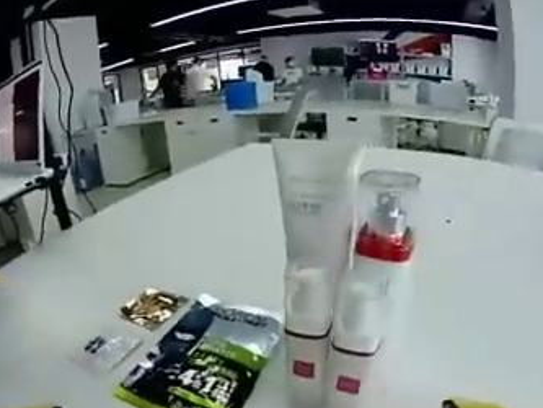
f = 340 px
Work out how far pixel (326, 162) is from the camera's viewpoint.
It's roughly 0.22 metres from the lens.
Give the depth of pixel (310, 13) relative to the camera.
Its depth is about 5.03 metres.
Roughly how much farther back than pixel (214, 268) is pixel (253, 30)?
It's 4.94 metres deeper.
